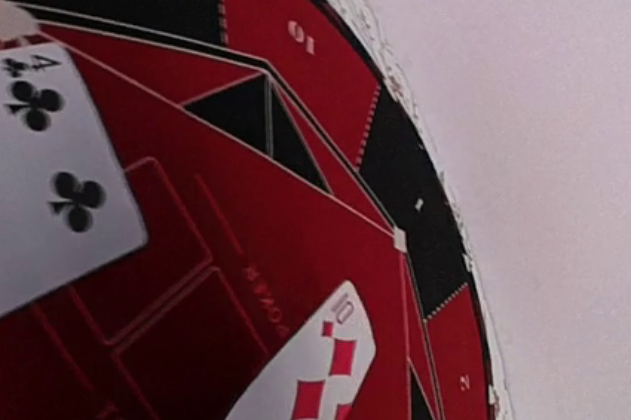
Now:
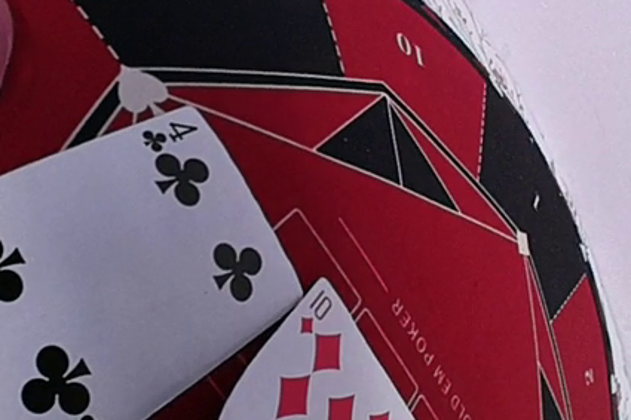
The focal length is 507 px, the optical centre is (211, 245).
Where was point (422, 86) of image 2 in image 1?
[309, 73]
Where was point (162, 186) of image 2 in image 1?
[13, 108]
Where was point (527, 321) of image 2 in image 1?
[399, 315]
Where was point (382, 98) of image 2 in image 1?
[262, 74]
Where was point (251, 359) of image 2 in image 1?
[82, 294]
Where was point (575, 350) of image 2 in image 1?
[450, 354]
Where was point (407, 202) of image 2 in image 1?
[275, 174]
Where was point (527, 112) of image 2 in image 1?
[422, 122]
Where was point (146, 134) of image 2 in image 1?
[7, 60]
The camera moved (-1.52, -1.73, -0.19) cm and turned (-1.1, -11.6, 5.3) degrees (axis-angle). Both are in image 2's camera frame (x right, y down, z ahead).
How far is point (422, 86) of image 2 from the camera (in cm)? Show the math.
Match in image 1: (309, 73)
Lens distortion: too large to triangulate
Depth by eye ≈ 21.1 cm
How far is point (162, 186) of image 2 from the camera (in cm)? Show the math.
Match in image 1: (13, 108)
Lens distortion: too large to triangulate
Depth by eye ≈ 12.2 cm
